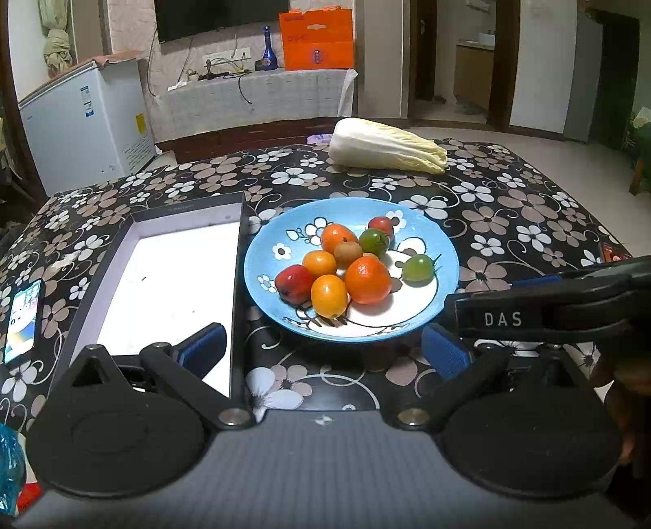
**Question:** Which one is closer to the lens, the spot at x=514, y=245 or the cabbage located at x=384, y=147, in this image?
**Answer:** the spot at x=514, y=245

**Question:** Compute the depth of the spot at x=125, y=330 in camera coordinates. I need it in inches.
**Answer:** 10.1 inches

**Question:** Which of the spot at x=580, y=315 or the open box located at x=163, y=285 is the shorter distance from the camera?
**Answer:** the spot at x=580, y=315

**Question:** Determine whether the spot at x=174, y=212 is positioned at a distance of less than 6 inches from the camera.
**Answer:** no

